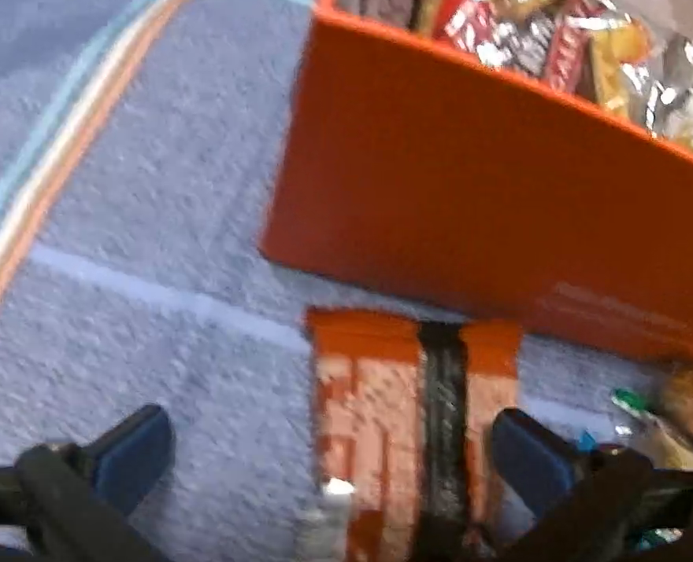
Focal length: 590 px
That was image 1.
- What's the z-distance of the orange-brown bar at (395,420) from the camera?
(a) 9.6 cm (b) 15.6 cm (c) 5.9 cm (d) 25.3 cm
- b
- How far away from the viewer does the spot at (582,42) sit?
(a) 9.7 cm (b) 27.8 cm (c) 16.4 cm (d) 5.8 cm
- c
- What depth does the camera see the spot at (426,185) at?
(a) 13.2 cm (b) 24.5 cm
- a
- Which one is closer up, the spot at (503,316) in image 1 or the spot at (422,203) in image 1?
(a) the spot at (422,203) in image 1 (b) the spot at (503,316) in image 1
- a
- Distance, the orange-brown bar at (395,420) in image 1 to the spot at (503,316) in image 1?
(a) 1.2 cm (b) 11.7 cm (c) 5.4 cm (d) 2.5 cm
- c
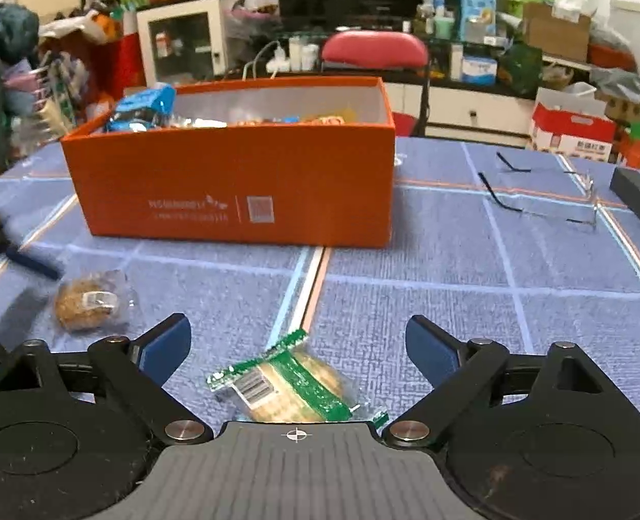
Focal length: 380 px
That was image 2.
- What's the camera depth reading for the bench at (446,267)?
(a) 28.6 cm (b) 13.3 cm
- a
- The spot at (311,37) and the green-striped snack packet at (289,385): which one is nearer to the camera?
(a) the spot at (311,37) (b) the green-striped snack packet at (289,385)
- b
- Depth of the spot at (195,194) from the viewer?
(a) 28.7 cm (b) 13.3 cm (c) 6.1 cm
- a
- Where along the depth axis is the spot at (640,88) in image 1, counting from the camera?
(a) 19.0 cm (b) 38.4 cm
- a
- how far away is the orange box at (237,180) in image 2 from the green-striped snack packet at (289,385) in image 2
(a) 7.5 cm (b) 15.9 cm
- b
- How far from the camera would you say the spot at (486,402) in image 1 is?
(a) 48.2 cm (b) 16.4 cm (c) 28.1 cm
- b
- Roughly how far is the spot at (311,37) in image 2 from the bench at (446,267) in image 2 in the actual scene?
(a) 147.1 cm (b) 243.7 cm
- a
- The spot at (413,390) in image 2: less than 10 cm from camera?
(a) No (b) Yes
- a
